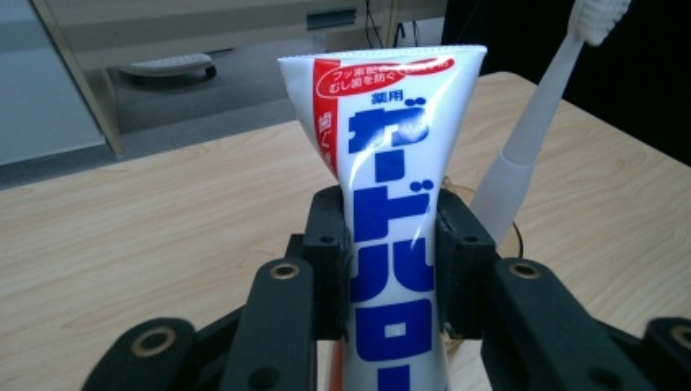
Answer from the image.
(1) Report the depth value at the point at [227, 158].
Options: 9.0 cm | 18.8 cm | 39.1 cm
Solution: 39.1 cm
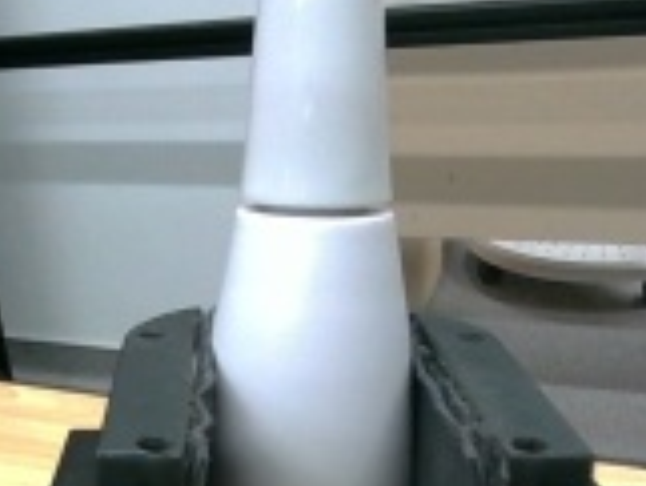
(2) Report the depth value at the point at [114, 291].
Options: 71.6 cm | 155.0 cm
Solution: 155.0 cm
